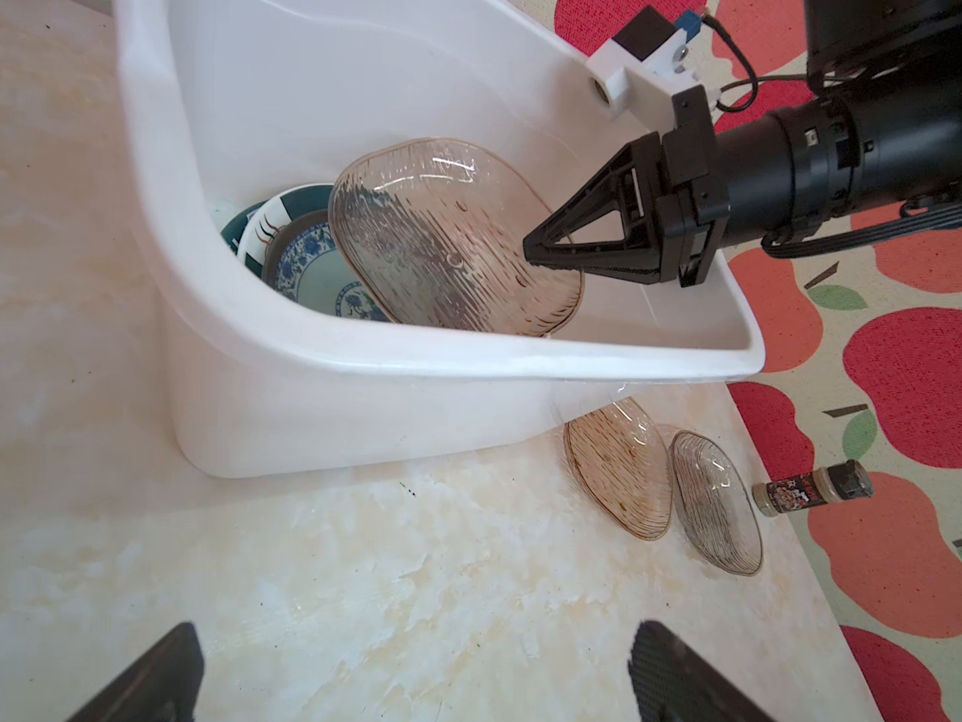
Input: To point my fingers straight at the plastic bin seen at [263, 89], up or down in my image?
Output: Up
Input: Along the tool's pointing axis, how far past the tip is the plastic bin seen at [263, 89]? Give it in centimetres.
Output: Approx. 24.4 centimetres
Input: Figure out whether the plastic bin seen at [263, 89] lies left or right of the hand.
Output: Left
